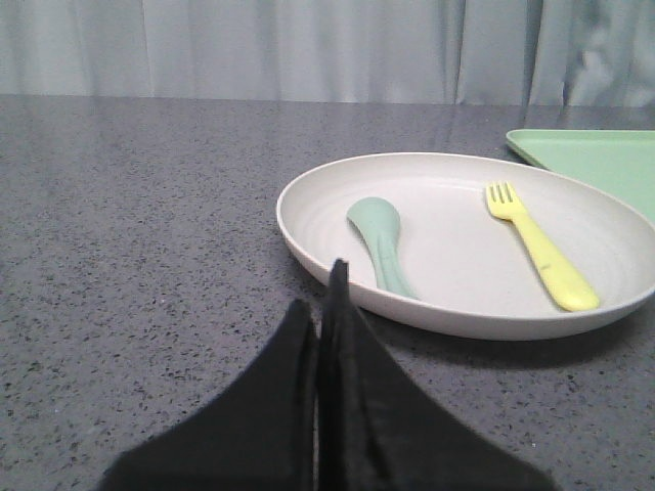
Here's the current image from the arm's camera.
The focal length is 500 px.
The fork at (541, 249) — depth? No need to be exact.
Around 12 in.

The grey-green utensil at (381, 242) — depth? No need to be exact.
Around 12 in.

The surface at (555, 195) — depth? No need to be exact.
Around 15 in.

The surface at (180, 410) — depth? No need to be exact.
Around 8 in.

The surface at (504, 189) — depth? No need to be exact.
Around 15 in.

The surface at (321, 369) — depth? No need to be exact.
Around 4 in.

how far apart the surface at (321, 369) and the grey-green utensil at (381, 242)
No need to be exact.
Around 8 in.

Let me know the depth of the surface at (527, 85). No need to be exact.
Around 29 in.

